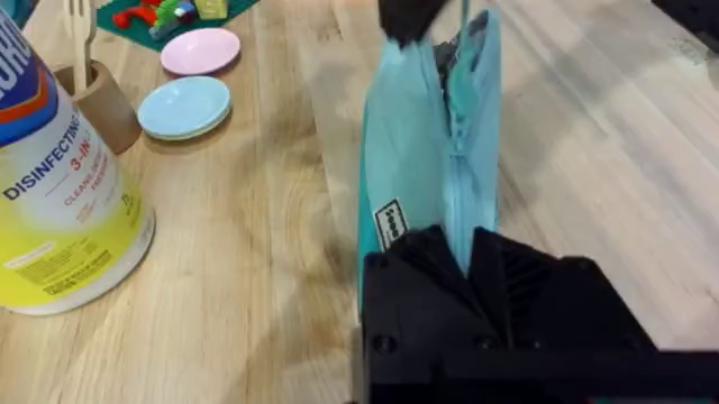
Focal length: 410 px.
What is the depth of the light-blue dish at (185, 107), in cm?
33.3
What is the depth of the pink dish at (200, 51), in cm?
41.0
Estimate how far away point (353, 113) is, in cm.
35.8
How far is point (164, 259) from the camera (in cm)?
27.8
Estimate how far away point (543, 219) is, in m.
0.28
